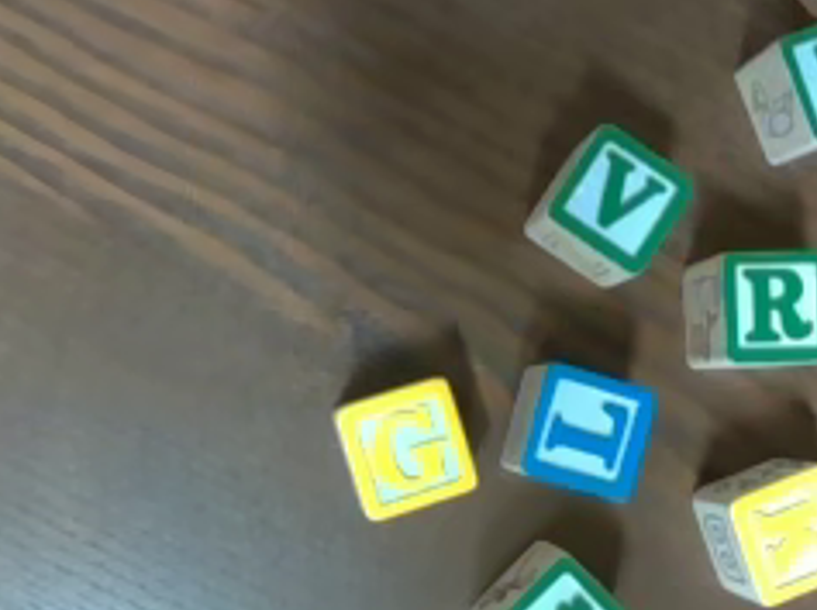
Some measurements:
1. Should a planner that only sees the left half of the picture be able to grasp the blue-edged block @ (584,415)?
no
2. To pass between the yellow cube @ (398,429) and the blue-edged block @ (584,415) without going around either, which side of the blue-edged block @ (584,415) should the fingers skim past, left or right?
left
